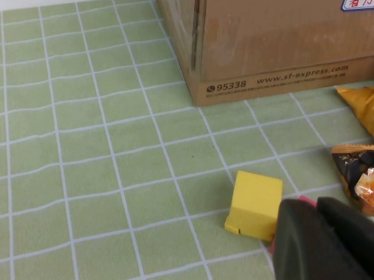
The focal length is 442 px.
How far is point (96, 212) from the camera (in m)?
0.393
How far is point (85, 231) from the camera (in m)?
0.381
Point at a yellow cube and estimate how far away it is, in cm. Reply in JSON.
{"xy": [255, 205], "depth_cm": 35.1}
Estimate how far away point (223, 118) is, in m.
0.466
